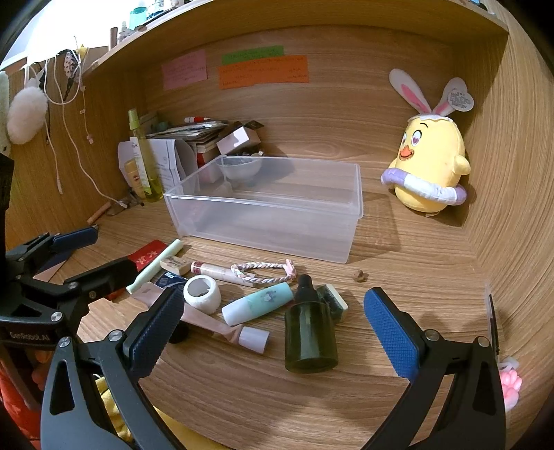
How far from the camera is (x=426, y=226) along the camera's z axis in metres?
0.292

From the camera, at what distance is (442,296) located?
18.6 centimetres

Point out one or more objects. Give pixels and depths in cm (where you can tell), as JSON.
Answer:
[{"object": "yellow plush chick", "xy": [429, 166], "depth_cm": 24.9}, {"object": "pink tube", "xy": [215, 323], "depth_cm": 17.4}, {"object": "clear plastic bin", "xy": [266, 207]}, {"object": "mint tube", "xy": [258, 303], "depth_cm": 19.8}, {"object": "braided band", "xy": [262, 270]}, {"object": "white tape roll", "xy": [202, 294], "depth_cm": 21.5}]

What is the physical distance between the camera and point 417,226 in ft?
0.969

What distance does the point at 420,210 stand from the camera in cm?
30.2

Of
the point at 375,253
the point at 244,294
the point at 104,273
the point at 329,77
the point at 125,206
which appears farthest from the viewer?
the point at 125,206

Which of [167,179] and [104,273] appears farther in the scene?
[167,179]

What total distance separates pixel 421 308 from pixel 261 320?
17.4 centimetres

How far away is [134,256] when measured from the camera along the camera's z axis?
279 millimetres

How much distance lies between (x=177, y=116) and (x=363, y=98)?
1.533ft

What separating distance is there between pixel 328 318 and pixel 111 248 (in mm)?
374

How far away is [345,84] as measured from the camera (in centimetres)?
34.1

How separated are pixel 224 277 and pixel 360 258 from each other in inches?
6.65

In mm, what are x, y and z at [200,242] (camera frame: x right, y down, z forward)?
(-108, 19, 307)

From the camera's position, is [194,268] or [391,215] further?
[391,215]

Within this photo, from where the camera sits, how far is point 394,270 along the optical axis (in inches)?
9.14

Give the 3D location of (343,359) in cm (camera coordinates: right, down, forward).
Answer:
(6.2, 11.4, 15.7)

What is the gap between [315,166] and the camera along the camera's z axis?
34.3 centimetres
